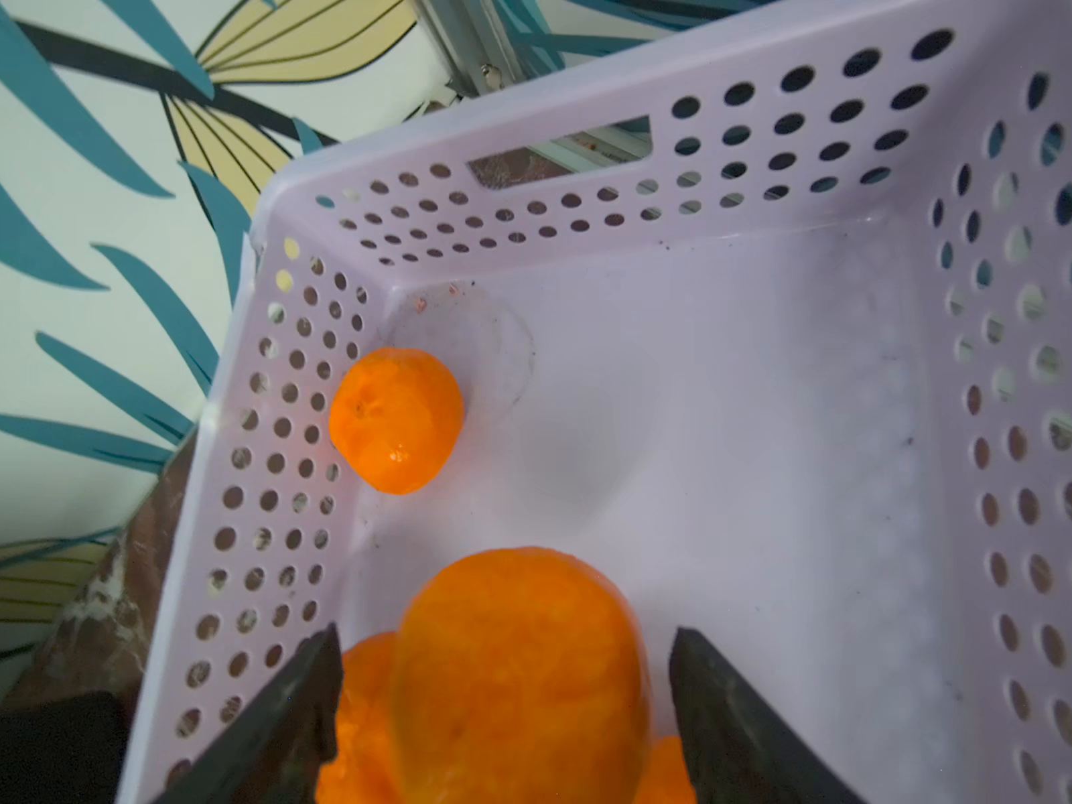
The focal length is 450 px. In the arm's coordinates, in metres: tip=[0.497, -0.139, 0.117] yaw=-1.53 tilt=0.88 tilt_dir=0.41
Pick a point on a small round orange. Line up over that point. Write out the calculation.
Small round orange: pixel (399, 403)
Spot straight below the gripper: (603, 615)
Offset right in the picture ≈ -0.070 m
Offset up in the picture ≈ 0.076 m
Picture right, in the arm's axes = (cos(yaw), sin(yaw)) = (cos(-1.53), sin(-1.53)) = (0.041, -0.999)
Picture up, in the arm's axes = (-sin(yaw), cos(yaw)) = (0.999, 0.041)
Move = offset right * picture right + offset up * picture up = -0.070 * (0.041, -0.999) + 0.076 * (0.999, 0.041) = (0.073, 0.073) m
Goal = tip + move = (0.497, -0.139) + (0.073, 0.073) = (0.570, -0.066) m
Length of the move = sqrt(0.073^2 + 0.073^2) = 0.103 m
Lined up to begin with (within 0.02 m)? 0.103 >= 0.02, so no
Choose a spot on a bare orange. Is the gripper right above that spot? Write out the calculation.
Bare orange: pixel (359, 780)
Spot straight below the gripper: (603, 615)
Offset right in the picture ≈ -0.066 m
Offset up in the picture ≈ -0.041 m
Picture right, in the arm's axes = (cos(yaw), sin(yaw)) = (cos(-1.53), sin(-1.53)) = (0.041, -0.999)
Picture up, in the arm's axes = (-sin(yaw), cos(yaw)) = (0.999, 0.041)
Move = offset right * picture right + offset up * picture up = -0.066 * (0.041, -0.999) + (-0.041) * (0.999, 0.041) = (-0.044, 0.064) m
Goal = tip + move = (0.497, -0.139) + (-0.044, 0.064) = (0.453, -0.075) m
Length of the move = sqrt((-0.044)^2 + 0.064^2) = 0.078 m
Lined up (within 0.02 m)? 0.078 >= 0.02, so no
